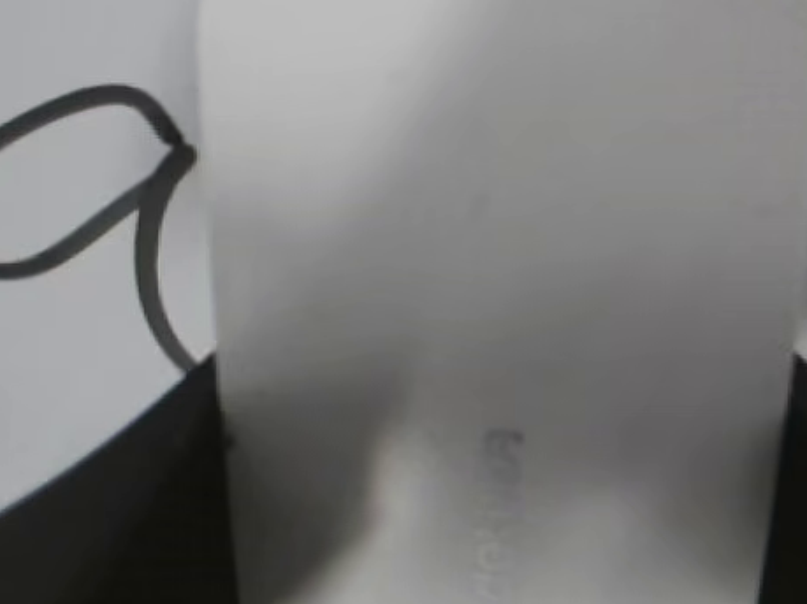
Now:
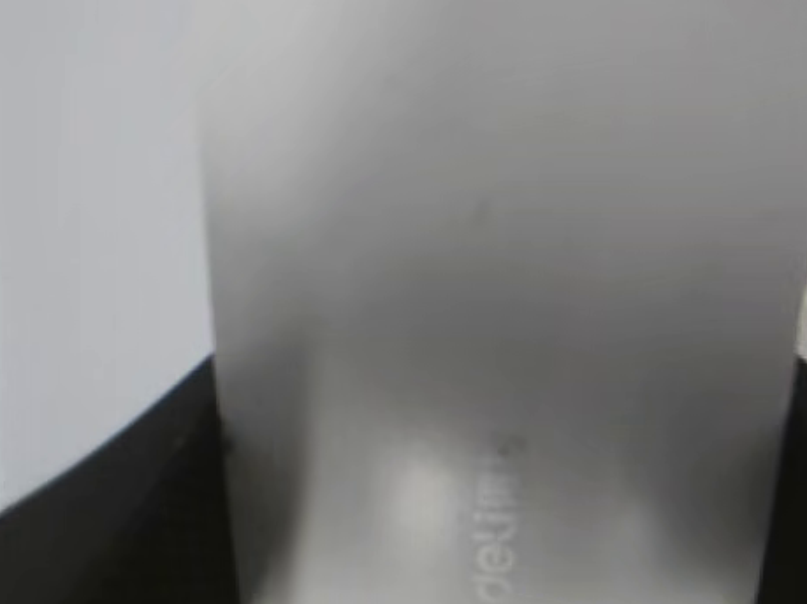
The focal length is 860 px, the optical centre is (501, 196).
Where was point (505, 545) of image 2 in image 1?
moved
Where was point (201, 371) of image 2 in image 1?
on the gripper
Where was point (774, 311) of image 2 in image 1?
moved
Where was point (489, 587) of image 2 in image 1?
moved
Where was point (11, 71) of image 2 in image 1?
out of view
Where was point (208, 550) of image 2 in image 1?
on the gripper
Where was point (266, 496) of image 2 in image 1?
on the gripper
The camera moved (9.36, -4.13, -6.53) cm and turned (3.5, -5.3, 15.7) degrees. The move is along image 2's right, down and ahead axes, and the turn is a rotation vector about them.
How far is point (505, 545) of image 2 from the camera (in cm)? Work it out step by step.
Match in image 1: it moved, so can't triangulate
Depth by eye ≈ 10.5 cm
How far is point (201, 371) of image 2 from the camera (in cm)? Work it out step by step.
Match in image 1: it moves with the camera, so can't triangulate
Depth by eye ≈ 10.1 cm
